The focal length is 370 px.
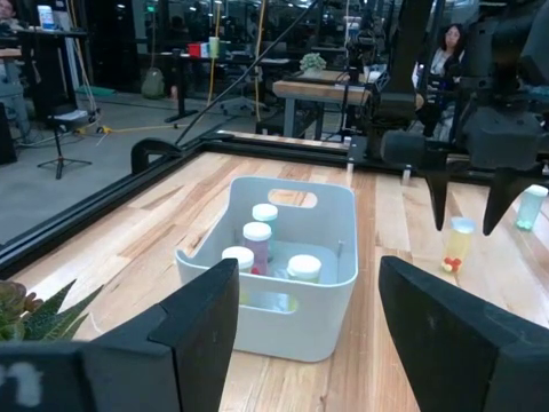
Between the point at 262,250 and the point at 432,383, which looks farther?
the point at 262,250

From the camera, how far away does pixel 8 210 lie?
2.643 meters

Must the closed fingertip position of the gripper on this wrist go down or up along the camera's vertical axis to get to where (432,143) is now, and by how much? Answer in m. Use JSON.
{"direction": "up", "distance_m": 0.082}

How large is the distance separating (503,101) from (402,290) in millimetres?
324

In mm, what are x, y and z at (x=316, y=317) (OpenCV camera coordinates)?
(31, 84, 275)

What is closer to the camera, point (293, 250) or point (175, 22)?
point (293, 250)

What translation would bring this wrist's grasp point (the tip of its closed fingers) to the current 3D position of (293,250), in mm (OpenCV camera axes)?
(12, 35, 354)

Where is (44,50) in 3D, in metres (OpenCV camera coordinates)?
(-2.234, -1.502, 3.604)

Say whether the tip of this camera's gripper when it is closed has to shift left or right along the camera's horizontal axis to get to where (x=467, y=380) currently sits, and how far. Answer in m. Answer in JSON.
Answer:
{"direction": "right", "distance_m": 0.022}

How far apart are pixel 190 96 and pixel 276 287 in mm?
5210

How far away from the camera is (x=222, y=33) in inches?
179.75

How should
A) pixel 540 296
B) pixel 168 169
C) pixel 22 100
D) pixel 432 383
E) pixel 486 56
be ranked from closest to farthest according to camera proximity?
pixel 432 383 → pixel 486 56 → pixel 540 296 → pixel 168 169 → pixel 22 100

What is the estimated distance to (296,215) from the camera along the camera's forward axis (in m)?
0.475

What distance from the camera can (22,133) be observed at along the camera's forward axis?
143.27 inches

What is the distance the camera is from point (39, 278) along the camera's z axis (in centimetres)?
38.3

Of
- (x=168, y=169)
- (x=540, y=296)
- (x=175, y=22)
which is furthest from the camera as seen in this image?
(x=175, y=22)

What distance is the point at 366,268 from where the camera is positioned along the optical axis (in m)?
0.431

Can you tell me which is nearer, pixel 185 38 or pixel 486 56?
pixel 486 56

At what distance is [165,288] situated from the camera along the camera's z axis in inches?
14.87

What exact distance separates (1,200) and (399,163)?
323.3cm

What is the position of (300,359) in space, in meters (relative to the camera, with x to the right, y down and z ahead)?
(0.021, 0.125, 0.299)

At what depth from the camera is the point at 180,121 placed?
15.470 ft

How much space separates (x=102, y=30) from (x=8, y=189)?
282.1cm

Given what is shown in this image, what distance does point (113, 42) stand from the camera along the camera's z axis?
4854 mm

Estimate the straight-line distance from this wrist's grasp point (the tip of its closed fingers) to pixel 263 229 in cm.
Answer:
26.9

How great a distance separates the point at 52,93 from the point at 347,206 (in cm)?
420.0

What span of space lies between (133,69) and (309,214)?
16.996 ft
